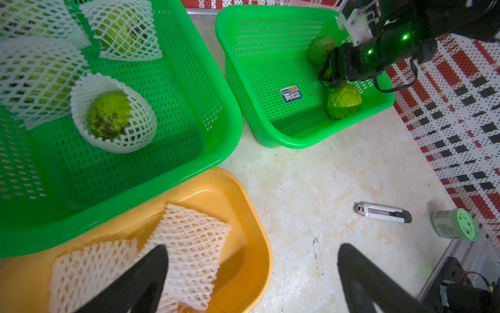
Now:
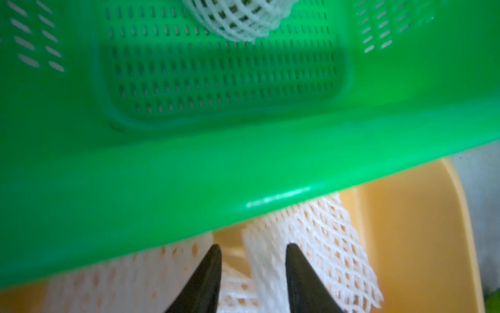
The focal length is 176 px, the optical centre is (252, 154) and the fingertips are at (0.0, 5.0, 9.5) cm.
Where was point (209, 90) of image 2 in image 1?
[125, 176]
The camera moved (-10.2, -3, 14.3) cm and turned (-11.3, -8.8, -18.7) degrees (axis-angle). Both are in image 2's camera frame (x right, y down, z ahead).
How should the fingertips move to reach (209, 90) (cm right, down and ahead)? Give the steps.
Match in image 1: (125, 176)
Lens distortion: small
With the camera's turn undone = (125, 176) rotated by (11.3, 8.8, 18.7) degrees = (165, 107)
Disparity in x = 165 - 209 = -44 px
Pixels from centre = 165 - 252 = -87 px
Depth = (focal length * move right - pixels from centre * move ahead) / disparity = (176 * (-10.2) - (-87) * 14.3) / (-44) = (-1795.2 - (-1244.1)) / (-44) = -551.1 / (-44) = 12.5 cm
Right of the camera: about -3.1 cm
Down from the camera: about -4.2 cm
From the fingertips = (right, down, depth) - fingertips = (-3.1, -4.2, 12.5) - (0.0, 5.0, 9.5) = (-3.1, -9.2, 3.0) cm
Between the fingers? no
